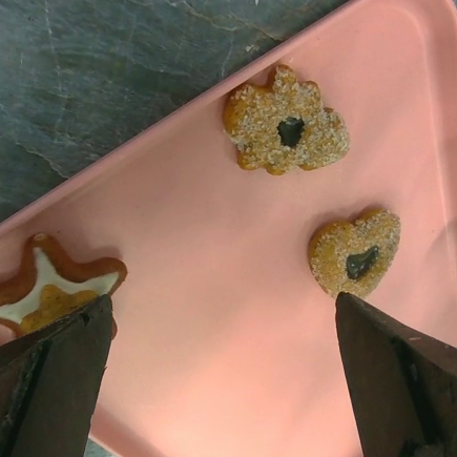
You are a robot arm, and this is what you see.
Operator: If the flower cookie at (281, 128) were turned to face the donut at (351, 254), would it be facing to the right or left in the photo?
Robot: Right
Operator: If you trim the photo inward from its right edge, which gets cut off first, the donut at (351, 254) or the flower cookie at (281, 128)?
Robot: The donut
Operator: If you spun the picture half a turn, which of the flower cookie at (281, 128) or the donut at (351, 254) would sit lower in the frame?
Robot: The flower cookie
